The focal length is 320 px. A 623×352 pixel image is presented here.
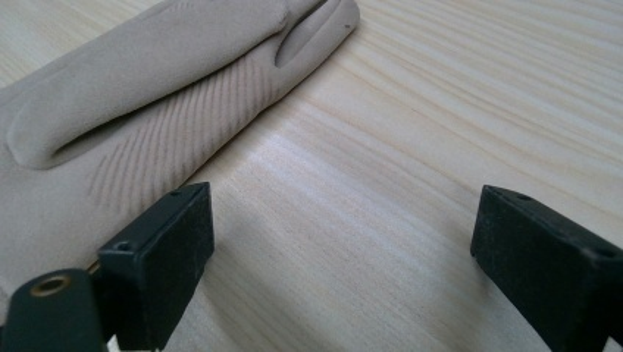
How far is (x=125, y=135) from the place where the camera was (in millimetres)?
124

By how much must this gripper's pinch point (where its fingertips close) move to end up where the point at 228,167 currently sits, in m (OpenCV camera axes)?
(-0.040, -0.009, 0.008)

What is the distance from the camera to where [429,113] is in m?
0.132

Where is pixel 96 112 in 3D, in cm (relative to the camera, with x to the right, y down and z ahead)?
(-8.3, -2.5, 12.2)

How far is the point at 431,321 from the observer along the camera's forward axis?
0.315 feet

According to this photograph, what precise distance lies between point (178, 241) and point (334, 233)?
0.178ft

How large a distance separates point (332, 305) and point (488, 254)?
4.7cm

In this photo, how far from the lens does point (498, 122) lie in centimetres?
13.1

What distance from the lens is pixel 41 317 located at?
0.154 ft

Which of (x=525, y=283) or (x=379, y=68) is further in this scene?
(x=379, y=68)

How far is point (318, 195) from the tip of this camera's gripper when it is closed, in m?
0.007

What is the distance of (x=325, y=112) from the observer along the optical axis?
13.3cm

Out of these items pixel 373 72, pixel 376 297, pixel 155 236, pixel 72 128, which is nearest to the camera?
pixel 155 236

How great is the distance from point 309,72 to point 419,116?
0.052 meters

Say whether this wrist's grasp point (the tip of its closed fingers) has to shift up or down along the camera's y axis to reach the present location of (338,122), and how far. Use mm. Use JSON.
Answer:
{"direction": "up", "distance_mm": 28}

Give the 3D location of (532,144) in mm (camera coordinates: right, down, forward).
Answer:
(86, -12, 124)

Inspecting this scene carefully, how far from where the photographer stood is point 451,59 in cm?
14.8

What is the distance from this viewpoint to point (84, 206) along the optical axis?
0.110 meters

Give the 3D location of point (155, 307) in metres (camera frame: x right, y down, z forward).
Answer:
(-0.030, 0.025, 0.061)

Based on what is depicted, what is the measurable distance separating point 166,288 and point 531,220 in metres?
0.079

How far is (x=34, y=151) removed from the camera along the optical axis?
0.116 metres

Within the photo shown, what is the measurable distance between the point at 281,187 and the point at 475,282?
7.1 centimetres

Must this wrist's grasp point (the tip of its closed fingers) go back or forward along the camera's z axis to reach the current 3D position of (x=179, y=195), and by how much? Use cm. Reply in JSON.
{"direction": "back", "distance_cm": 3.4}

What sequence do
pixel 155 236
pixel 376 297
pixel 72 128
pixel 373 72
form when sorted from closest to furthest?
pixel 155 236, pixel 376 297, pixel 72 128, pixel 373 72

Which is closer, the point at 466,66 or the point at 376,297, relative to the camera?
the point at 376,297

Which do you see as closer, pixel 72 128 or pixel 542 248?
pixel 542 248

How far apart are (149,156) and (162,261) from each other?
6.9 cm
